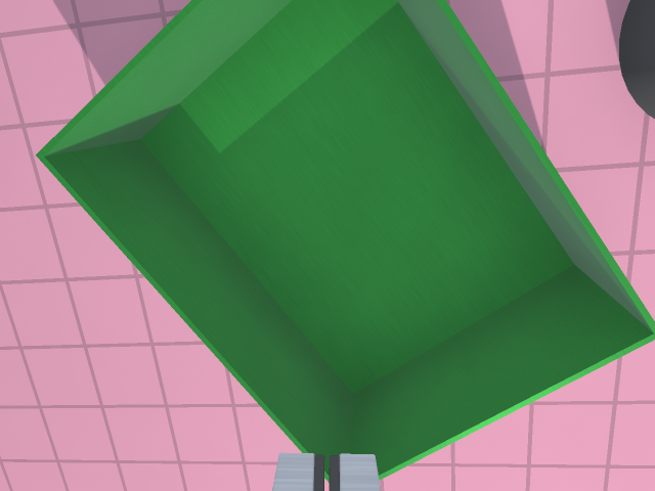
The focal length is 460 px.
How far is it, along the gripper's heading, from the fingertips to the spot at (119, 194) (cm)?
The spot at (119, 194) is 10.2 centimeters ahead.
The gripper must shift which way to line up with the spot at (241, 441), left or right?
I'd say left.
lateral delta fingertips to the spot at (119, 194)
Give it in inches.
Should be 3.2 inches left.
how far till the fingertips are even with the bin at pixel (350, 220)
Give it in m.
0.134 meters more.
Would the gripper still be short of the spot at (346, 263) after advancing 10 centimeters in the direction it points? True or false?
True.
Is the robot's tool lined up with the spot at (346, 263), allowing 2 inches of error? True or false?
True.
